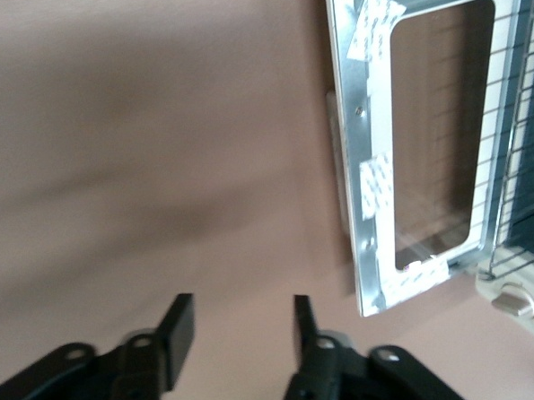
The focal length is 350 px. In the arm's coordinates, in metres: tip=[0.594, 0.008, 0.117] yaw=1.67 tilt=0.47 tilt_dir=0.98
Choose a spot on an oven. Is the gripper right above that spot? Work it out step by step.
Oven: at (441, 106)
Spot straight below the gripper: (198, 199)
Offset right in the picture ~ 0.227 m
Offset up in the picture ~ 0.049 m
Picture right, in the arm's axes = (cos(yaw), sin(yaw)) = (cos(1.67), sin(1.67)) = (-0.099, 0.995)
Picture up, in the arm's axes = (-sin(yaw), cos(yaw)) = (-0.995, -0.099)
Move = offset right * picture right + offset up * picture up = 0.227 * (-0.099, 0.995) + 0.049 * (-0.995, -0.099) = (-0.071, 0.221) m
New position = tip + move = (0.594, 0.008) + (-0.071, 0.221) = (0.523, 0.229) m
Length of the move = sqrt((-0.071)**2 + 0.221**2) = 0.232 m
Lined up (within 0.02 m)? 0.232 >= 0.02, so no
